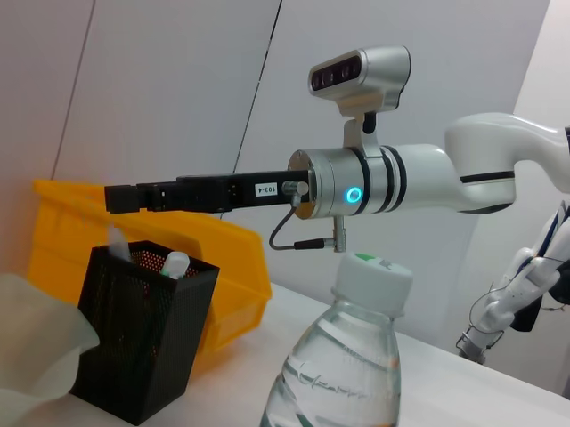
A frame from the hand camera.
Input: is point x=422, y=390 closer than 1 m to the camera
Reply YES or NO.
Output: YES.
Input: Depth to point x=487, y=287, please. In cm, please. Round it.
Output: Roughly 228 cm.
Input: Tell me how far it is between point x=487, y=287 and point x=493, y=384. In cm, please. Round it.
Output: Roughly 168 cm.
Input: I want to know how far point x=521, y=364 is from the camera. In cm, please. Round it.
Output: Roughly 225 cm.
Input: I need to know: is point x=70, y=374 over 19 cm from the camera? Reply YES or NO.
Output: YES.
